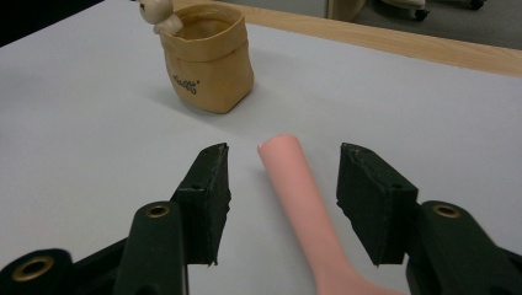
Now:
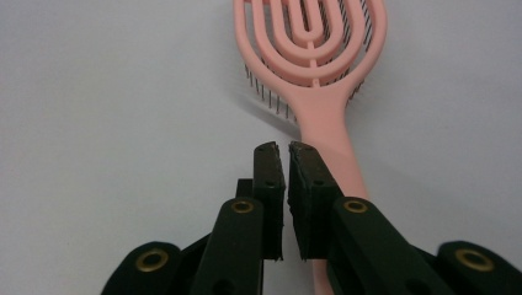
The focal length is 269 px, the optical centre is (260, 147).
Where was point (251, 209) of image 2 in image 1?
on the gripper
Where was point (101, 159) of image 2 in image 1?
out of view
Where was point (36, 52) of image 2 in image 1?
[49, 222]
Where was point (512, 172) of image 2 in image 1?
out of view
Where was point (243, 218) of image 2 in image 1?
on the gripper
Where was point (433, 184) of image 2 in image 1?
out of view
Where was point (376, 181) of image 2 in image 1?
out of view
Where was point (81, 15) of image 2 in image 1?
[97, 181]
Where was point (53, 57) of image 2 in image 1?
[65, 228]
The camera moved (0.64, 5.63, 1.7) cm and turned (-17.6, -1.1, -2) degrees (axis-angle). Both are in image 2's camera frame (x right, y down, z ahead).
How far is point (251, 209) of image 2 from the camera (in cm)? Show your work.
In image 1: it moves with the camera, so can't triangulate
Depth ≈ 6.8 cm
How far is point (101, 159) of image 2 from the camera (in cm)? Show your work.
In image 1: out of view, so can't triangulate
Depth ≈ 14.7 cm
